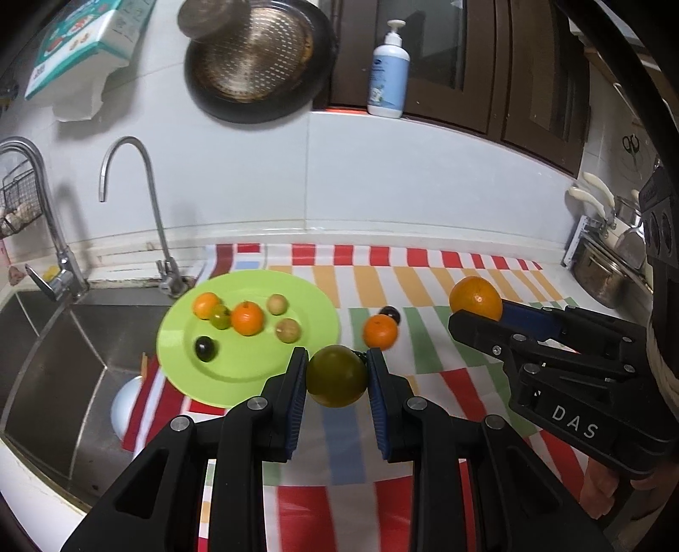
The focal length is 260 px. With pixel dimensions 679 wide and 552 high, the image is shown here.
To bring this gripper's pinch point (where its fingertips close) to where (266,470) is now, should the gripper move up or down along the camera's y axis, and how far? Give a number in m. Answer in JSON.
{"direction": "down", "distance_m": 0.118}

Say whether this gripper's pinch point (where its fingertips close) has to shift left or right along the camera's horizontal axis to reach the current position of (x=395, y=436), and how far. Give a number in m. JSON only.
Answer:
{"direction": "right", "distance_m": 0.018}

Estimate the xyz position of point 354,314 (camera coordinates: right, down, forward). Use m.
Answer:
(0.024, 0.034, 0.345)

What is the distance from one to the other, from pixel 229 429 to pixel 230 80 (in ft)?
1.275

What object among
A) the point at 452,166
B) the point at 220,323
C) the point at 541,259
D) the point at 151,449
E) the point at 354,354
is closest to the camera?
the point at 151,449

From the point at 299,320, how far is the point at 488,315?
0.229 m

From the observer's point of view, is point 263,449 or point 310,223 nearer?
point 263,449

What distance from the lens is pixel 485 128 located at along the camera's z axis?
16.15 inches

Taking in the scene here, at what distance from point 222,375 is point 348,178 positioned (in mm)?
344

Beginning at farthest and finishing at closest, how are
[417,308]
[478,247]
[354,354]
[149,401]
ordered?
[478,247] → [417,308] → [149,401] → [354,354]

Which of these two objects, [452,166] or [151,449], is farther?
[452,166]

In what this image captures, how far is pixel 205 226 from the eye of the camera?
0.418m

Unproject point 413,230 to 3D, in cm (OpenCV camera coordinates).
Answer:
(14.5, -11.0, 47.0)

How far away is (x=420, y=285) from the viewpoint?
0.409 meters

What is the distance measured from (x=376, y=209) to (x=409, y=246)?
9.6 cm

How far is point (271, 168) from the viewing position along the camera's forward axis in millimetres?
377

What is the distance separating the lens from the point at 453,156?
38.8 centimetres

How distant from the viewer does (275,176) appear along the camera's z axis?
386 mm

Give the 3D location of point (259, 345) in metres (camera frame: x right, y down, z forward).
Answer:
(-0.089, 0.065, 0.285)

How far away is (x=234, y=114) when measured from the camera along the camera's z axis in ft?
0.966

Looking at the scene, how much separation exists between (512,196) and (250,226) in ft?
1.758

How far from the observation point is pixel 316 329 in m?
0.302

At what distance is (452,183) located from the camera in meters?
0.421

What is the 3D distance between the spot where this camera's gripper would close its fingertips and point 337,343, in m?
0.150

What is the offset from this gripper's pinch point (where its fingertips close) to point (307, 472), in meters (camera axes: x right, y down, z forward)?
(-0.024, 0.119, 0.048)

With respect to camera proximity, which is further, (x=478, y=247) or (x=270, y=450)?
(x=478, y=247)

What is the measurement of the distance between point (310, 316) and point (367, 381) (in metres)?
0.215
